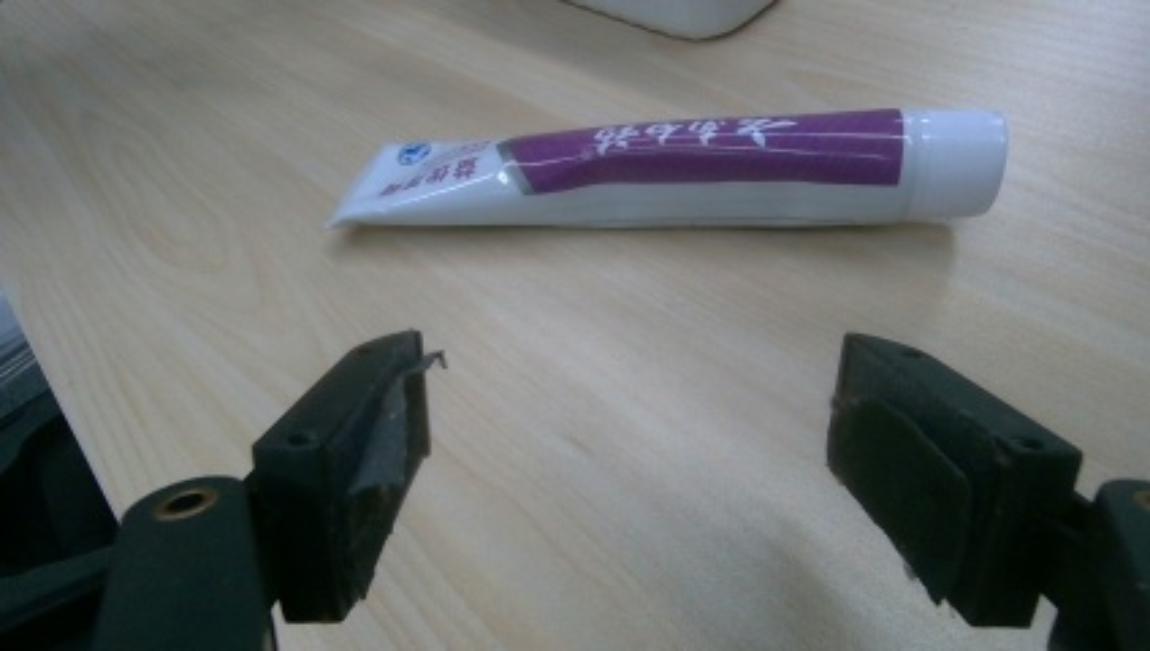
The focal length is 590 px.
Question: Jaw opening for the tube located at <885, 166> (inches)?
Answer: Roughly 1 in.

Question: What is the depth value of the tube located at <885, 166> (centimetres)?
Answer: 15 cm.

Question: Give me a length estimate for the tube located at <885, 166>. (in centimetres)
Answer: That's around 19 cm.

